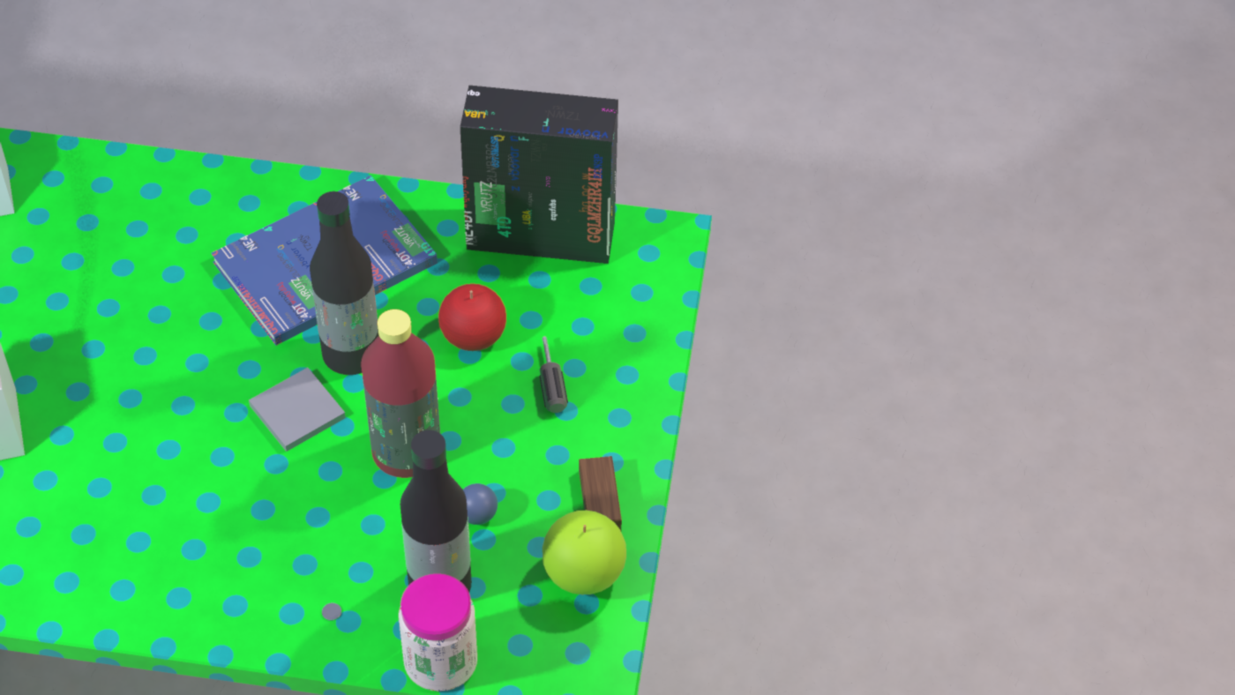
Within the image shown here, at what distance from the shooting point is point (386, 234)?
232.4cm

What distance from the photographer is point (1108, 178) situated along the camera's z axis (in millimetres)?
3376

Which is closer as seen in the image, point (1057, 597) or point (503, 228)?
point (503, 228)

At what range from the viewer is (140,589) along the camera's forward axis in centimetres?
207.4

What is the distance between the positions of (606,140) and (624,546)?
0.408 meters

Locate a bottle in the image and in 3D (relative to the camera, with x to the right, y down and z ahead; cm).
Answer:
(342, 288), at (-26.5, -5.6, 212.0)

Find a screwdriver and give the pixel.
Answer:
(552,384)

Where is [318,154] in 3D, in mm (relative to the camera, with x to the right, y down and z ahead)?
(-459, -295, 3372)

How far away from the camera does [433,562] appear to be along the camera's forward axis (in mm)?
1998

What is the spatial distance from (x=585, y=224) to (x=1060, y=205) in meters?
1.280

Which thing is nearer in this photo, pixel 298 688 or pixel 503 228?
pixel 298 688

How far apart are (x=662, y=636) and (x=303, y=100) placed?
3.600 feet

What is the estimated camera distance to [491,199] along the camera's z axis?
2263 millimetres

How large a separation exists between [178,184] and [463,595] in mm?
673

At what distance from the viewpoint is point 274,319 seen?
2252 millimetres

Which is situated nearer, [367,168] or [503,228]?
[503,228]

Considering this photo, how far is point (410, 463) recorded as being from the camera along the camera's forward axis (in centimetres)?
213.8

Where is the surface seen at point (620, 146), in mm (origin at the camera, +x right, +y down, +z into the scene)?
(5, -309, 3395)

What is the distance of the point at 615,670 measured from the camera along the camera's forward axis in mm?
2032
